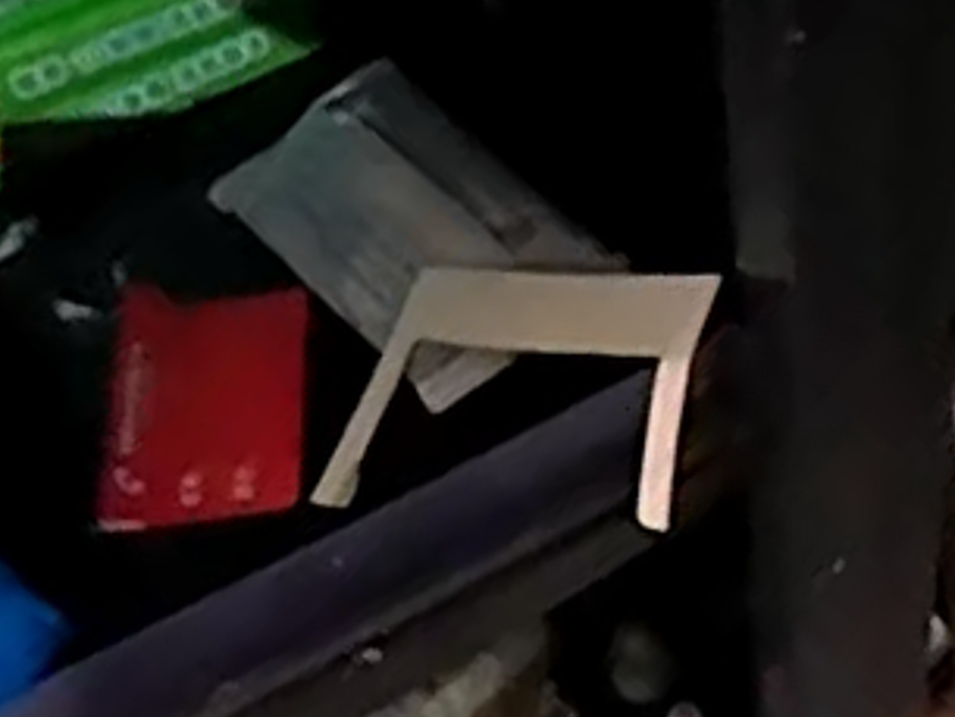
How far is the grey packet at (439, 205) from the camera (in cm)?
52.5
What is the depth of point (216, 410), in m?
0.496
